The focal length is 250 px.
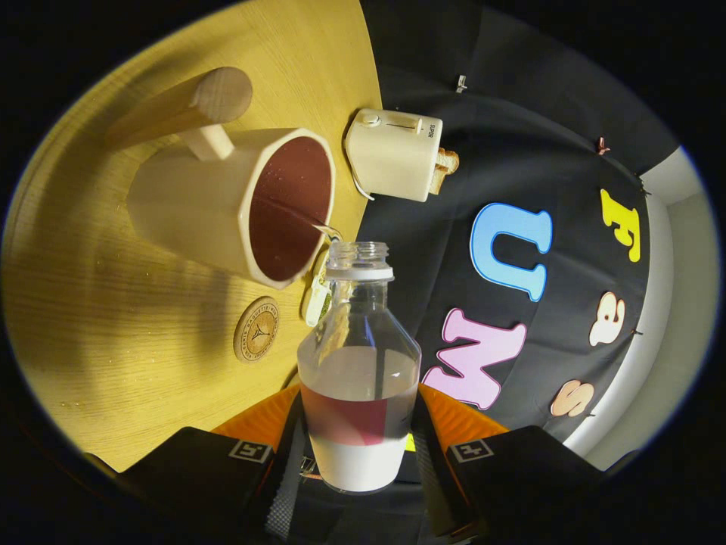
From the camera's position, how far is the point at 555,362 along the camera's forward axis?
62.9 centimetres

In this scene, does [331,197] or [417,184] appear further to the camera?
[417,184]

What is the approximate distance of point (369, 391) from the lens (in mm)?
90

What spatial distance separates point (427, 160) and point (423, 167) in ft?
0.072

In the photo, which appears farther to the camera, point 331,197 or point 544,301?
point 544,301

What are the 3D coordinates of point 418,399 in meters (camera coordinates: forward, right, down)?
(0.115, 0.030, 0.078)

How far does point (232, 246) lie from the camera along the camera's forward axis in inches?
3.21

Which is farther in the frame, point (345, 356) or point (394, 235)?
point (394, 235)

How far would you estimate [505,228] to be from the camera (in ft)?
2.277

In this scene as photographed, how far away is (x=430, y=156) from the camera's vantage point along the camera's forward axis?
0.345 metres

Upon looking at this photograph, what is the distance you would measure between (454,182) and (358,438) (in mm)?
826

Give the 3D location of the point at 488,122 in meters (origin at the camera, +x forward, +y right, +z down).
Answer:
(0.713, 0.496, -0.695)

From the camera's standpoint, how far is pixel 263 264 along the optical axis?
0.109 meters

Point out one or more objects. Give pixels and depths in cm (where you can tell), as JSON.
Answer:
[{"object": "wooden table", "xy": [101, 318]}, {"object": "cream toaster", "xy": [395, 154], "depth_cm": 36.1}, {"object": "clear glass bottle", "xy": [359, 362]}, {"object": "thick wooden handle", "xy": [187, 106]}, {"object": "round wooden coaster", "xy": [255, 328], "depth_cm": 24.6}, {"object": "cup", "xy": [229, 204], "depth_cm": 7.5}]

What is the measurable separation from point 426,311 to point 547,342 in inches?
18.58

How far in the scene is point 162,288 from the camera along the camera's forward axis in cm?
13.2

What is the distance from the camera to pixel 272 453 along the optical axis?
62mm

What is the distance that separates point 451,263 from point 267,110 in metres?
0.654
